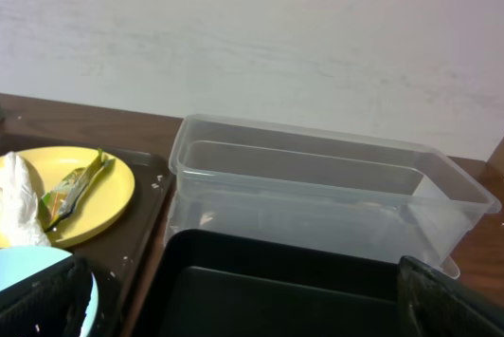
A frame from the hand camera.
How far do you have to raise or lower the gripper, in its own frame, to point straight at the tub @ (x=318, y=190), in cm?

down 5.6

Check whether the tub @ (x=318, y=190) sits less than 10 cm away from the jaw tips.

no

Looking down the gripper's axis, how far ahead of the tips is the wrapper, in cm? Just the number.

24.2

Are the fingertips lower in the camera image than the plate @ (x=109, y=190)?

yes

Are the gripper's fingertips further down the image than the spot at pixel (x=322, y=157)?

yes

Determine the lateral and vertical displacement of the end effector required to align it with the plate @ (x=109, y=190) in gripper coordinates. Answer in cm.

left 15.5 and down 10.3

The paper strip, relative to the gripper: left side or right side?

left

